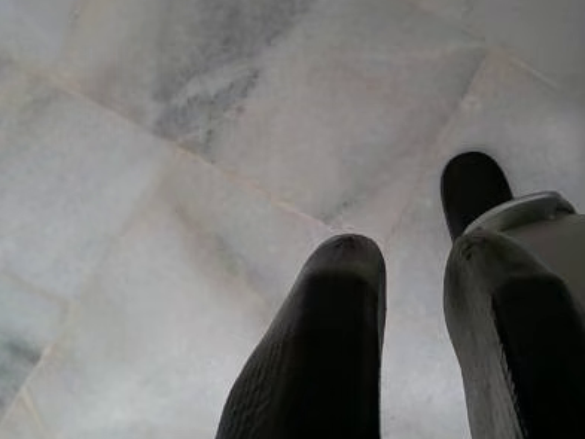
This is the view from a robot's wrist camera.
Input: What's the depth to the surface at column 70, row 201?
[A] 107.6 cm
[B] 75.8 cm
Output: [B]
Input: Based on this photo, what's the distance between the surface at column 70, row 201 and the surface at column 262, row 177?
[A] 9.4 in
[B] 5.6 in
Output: [A]
